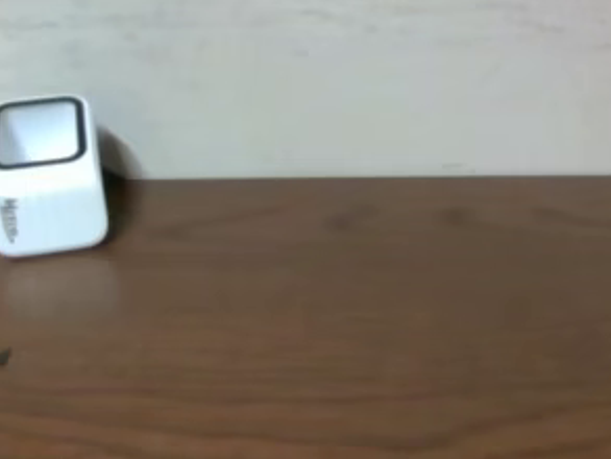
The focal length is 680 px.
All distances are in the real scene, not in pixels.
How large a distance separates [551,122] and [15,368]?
0.448m

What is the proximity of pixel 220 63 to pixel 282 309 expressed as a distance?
9.41 inches

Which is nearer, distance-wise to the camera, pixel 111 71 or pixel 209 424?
pixel 209 424

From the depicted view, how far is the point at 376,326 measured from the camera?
40.4cm

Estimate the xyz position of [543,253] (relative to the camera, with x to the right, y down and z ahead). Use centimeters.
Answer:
(16.4, 1.8, 48.0)

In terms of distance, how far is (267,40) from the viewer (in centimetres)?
55.2

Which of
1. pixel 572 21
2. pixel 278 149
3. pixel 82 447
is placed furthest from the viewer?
pixel 278 149

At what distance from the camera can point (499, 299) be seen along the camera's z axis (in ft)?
1.409

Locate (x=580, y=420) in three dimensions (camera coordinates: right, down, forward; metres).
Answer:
(0.134, 0.094, 0.331)

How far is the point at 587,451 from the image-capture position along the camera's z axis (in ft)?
1.027

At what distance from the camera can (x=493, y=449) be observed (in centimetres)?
31.5

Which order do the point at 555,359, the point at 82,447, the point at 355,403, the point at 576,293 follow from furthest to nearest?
the point at 576,293 → the point at 555,359 → the point at 355,403 → the point at 82,447

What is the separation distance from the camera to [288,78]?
1.854ft

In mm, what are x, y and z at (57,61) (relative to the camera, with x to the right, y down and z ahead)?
(-209, -140, 568)

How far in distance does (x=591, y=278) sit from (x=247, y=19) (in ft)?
1.048

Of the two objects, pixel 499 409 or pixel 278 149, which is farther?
pixel 278 149

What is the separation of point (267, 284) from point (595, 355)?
0.662ft

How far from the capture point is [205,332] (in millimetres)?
403

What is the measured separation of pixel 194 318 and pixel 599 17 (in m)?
0.377

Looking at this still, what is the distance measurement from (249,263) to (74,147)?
0.159 meters

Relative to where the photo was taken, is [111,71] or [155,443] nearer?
[155,443]

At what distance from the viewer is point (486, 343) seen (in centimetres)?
39.0

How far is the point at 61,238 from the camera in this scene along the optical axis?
482 mm
